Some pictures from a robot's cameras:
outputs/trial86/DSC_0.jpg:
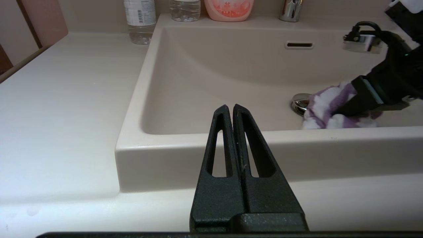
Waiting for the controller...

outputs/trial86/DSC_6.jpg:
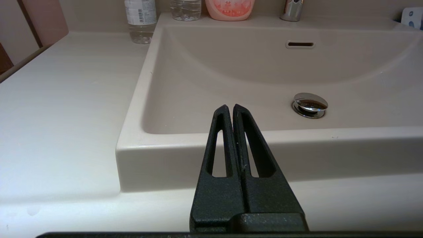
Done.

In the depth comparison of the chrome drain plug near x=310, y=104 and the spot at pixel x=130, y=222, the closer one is the spot at pixel x=130, y=222.
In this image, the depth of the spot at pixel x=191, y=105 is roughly 34.0 centimeters.
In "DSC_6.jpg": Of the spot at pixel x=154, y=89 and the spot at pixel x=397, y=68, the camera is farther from the spot at pixel x=397, y=68.
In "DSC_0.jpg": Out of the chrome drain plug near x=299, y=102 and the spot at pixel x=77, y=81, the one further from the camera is the chrome drain plug near x=299, y=102.
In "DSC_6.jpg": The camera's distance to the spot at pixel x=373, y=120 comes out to 38.1 centimeters.
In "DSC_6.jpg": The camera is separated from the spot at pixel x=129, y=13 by 44.2 centimeters.
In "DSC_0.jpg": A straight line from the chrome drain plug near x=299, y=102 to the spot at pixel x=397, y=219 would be 26.5 centimeters long.
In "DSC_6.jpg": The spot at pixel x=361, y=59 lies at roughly 47.8 centimeters from the camera.
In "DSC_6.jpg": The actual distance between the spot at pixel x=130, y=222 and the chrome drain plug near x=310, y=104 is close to 37.0 centimeters.
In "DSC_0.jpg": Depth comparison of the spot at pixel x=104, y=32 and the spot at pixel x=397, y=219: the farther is the spot at pixel x=104, y=32.
